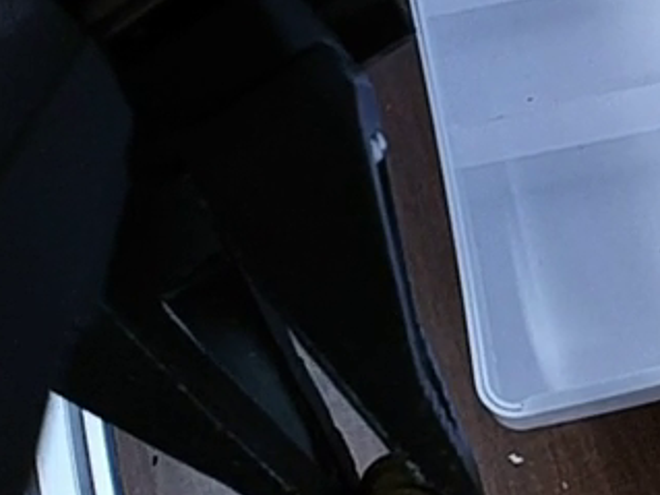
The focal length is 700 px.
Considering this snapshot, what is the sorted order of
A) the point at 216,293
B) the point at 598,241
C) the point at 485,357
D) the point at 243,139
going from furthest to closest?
the point at 598,241, the point at 485,357, the point at 216,293, the point at 243,139

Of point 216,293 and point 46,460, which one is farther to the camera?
point 46,460

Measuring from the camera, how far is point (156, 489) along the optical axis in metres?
0.27

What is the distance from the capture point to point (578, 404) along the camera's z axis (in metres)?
0.19

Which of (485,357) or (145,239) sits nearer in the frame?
(145,239)

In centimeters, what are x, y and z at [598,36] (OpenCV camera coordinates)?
(11.4, -9.0, 27.6)

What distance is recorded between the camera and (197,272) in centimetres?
9.9

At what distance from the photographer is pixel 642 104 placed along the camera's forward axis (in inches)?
9.73

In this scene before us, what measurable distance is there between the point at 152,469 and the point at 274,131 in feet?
0.75

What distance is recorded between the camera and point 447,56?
0.29 m

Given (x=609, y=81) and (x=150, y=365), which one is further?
(x=609, y=81)

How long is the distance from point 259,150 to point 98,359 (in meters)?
0.03

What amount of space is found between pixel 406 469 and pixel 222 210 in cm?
5.2

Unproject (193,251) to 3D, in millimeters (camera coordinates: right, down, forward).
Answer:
(-19, 1, 98)

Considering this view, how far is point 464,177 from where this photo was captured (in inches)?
10.54

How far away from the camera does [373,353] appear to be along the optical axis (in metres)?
0.09

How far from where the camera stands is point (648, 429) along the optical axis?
0.22 m

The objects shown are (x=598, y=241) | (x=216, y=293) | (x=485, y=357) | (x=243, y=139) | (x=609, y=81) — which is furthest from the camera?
(x=609, y=81)

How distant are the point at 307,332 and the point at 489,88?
219 millimetres

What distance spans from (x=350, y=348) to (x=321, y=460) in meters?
0.03

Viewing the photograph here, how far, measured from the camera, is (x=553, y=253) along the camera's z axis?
250 mm

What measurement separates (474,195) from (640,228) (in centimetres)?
6.5

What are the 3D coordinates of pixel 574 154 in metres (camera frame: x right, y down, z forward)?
(0.095, -0.036, 0.260)
